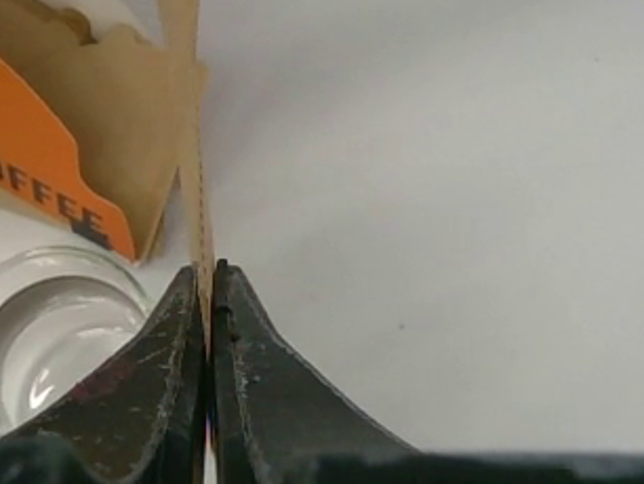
Q: How far does the camera sit from pixel 356,268?
A: Approx. 443 millimetres
Q: Of pixel 375,95 and pixel 129,228, which one is farther from the camera?
A: Pixel 375,95
Q: For the log: distance between pixel 375,95 and pixel 356,268?
A: Approx. 107 millimetres
Q: What's the camera's distance to pixel 558,356?
A: Approx. 438 millimetres
Q: Does pixel 579,352 fall at a range of less than 700 millimetres from the camera? True or false?
A: True
Q: depth of pixel 171,182
A: Approx. 405 millimetres
